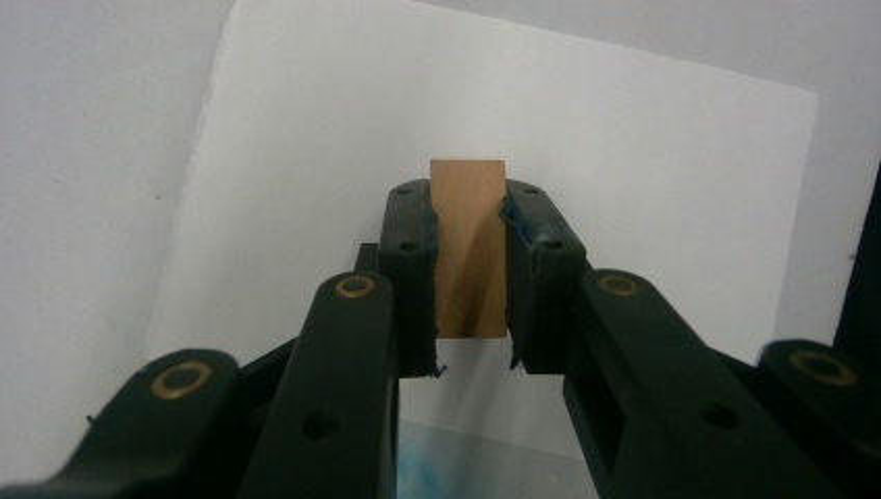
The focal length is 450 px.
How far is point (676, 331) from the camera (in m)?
0.067
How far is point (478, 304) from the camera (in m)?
0.099
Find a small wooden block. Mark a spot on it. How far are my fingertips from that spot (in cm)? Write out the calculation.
Where the fingertips would meet: at (460, 230), depth ≈ 10.8 cm
Small wooden block: at (468, 190), depth ≈ 9.9 cm
Ahead = object depth - fingertip depth = 9.9 - 10.8 = -0.9 cm
Right of the fingertips ≈ 0.1 cm
Down from the fingertips ≈ -0.8 cm
Total distance = √(ahead² + right² + down²) = √((-0.9)² + 0.1² + (-0.8)²) = 1.2 cm
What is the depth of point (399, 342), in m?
0.084
